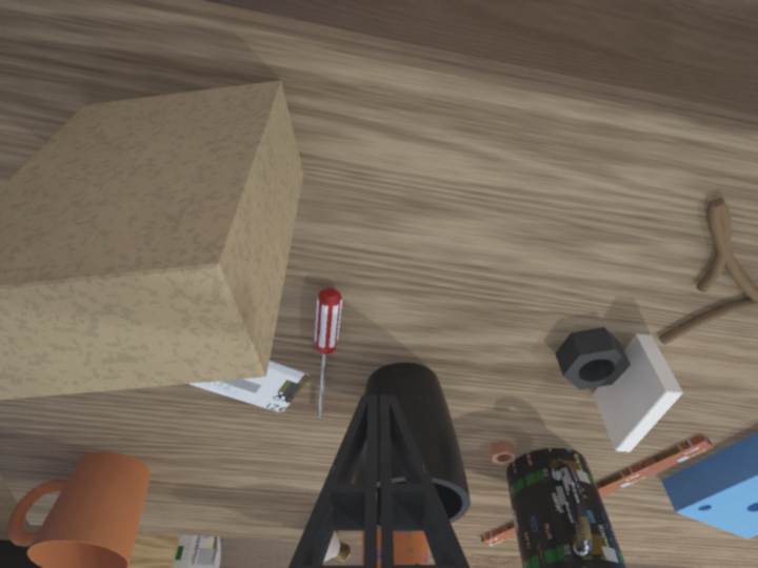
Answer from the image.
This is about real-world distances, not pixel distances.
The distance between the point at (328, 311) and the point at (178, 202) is 16.1 cm.
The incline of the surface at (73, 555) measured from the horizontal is 86 degrees.
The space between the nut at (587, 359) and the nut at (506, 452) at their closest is 10.4 cm.
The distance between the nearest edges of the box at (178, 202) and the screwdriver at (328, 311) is 7.7 cm.
